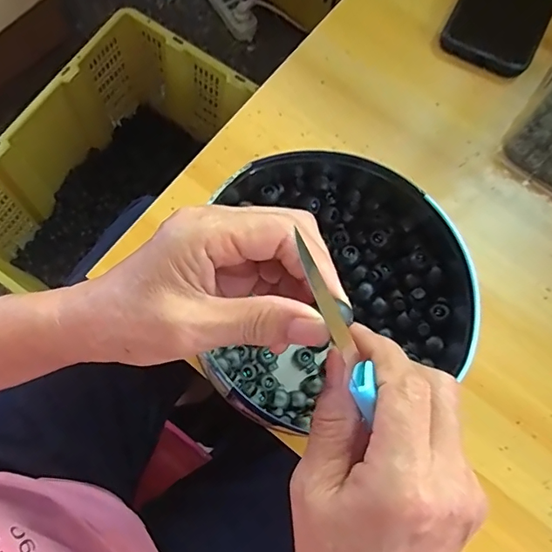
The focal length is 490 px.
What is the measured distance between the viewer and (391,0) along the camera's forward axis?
48.1cm

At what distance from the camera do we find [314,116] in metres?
0.446

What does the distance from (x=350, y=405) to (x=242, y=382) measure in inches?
5.72

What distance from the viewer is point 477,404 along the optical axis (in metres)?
0.388

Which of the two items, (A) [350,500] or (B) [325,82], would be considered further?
(B) [325,82]

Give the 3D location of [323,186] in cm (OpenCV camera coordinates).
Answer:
(3.3, -6.6, 38.1)

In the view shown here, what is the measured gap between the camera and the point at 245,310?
217mm

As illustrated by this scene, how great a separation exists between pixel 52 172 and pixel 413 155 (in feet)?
2.178

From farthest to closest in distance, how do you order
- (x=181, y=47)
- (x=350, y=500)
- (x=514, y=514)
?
(x=181, y=47)
(x=514, y=514)
(x=350, y=500)

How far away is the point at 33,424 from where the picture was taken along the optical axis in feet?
1.418

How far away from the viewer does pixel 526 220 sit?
44.0 cm

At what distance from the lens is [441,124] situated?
45.8 centimetres

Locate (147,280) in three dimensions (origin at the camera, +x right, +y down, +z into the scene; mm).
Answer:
(-58, 2, 215)

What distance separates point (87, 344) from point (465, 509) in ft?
0.588

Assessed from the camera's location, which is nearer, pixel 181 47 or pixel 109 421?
pixel 109 421

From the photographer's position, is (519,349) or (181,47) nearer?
(519,349)

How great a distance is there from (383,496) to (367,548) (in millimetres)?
23

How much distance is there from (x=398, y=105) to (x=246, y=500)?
0.388m

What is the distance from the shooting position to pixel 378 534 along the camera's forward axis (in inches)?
7.57

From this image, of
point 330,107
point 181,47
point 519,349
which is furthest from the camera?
point 181,47

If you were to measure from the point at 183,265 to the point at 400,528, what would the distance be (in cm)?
13.7

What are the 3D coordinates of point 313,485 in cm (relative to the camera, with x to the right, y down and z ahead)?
(1.6, 9.3, 21.4)

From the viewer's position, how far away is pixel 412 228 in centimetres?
38.0
